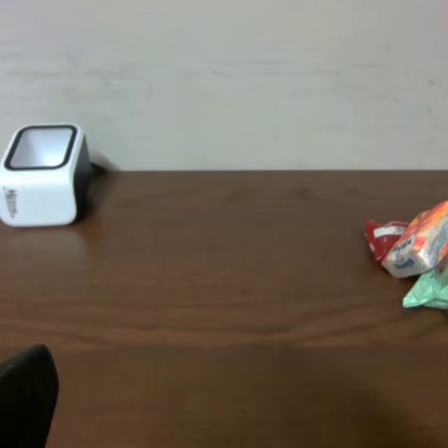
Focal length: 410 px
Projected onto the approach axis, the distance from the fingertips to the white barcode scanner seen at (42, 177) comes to 13.9in.
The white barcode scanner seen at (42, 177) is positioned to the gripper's left.
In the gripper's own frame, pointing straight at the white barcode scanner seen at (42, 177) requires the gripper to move down.
